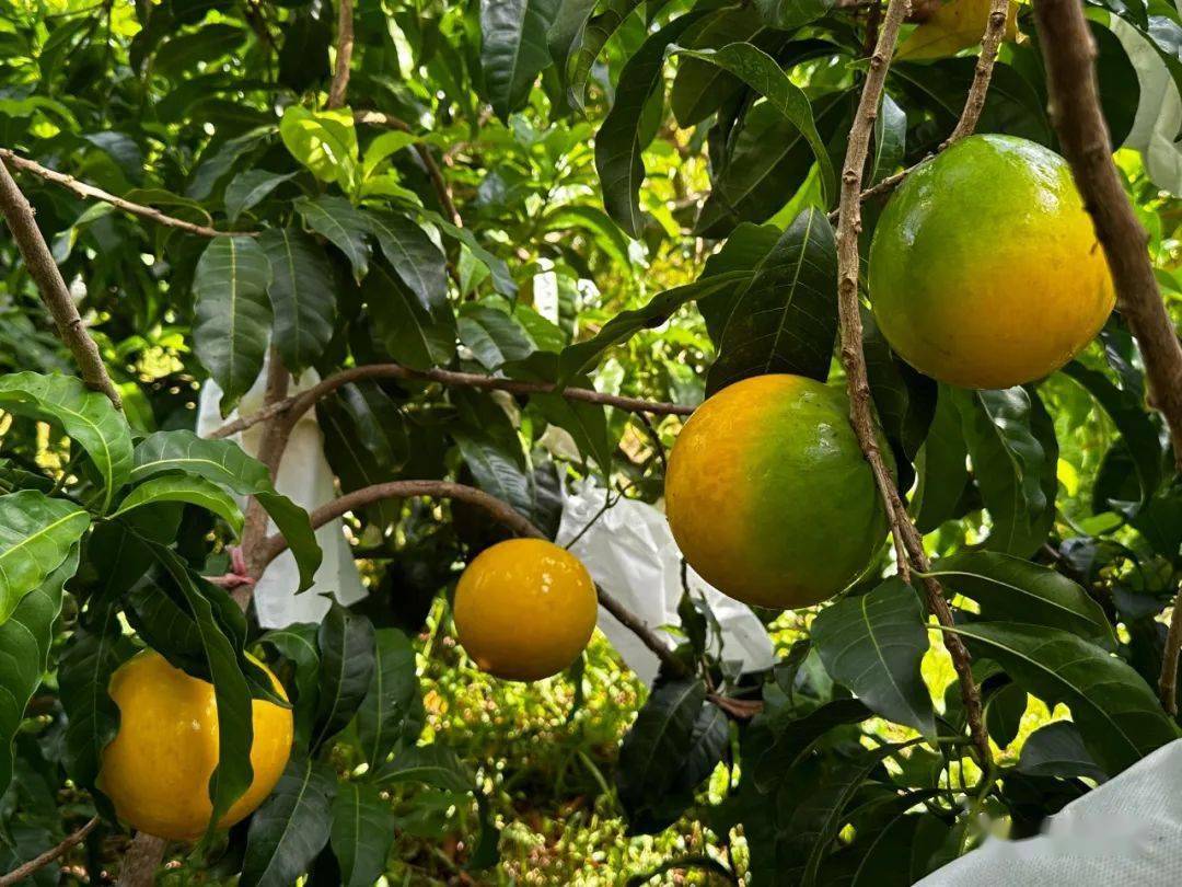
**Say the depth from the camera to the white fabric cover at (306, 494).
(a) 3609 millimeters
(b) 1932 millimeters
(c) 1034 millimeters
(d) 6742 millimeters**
(c)

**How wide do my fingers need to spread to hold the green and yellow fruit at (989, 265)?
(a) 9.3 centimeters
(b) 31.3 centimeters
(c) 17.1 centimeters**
(a)

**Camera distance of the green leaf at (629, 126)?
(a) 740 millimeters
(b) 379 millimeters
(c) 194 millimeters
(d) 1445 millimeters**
(a)

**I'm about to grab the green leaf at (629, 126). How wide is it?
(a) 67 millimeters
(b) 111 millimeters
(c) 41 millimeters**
(c)

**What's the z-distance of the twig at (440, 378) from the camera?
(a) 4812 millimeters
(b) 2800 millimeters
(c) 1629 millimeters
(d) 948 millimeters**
(d)

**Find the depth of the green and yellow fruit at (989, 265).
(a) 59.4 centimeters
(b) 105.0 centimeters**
(a)

